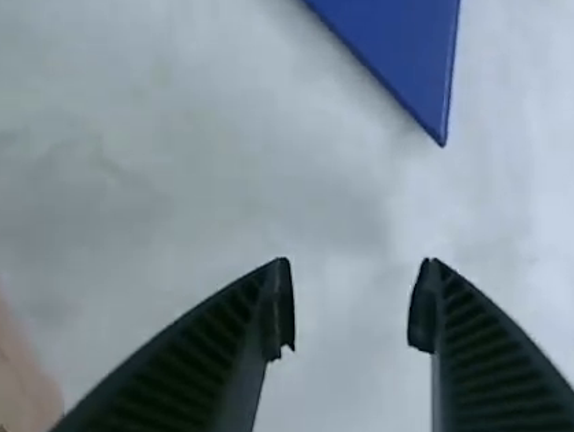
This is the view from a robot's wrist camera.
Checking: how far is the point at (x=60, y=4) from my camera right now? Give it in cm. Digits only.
12.1

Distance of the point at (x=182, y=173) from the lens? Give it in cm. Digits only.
13.1

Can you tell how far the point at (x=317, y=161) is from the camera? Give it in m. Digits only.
0.127

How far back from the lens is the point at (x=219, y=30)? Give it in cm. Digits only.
11.9

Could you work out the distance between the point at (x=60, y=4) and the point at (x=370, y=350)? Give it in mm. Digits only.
97

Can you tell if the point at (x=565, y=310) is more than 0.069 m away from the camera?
yes

